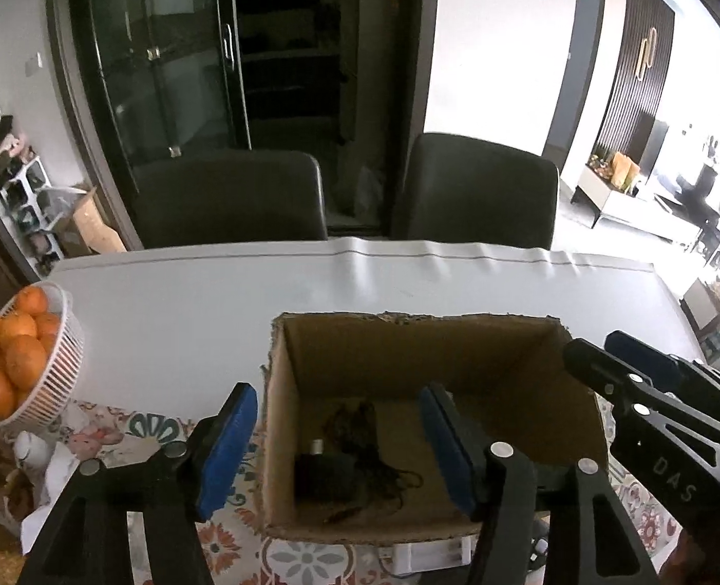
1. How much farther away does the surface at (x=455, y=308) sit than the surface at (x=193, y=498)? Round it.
Roughly 15 inches farther from the camera.
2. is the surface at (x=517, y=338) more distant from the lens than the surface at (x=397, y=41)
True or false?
false
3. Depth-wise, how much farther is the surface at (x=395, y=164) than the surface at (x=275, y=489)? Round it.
51 inches.
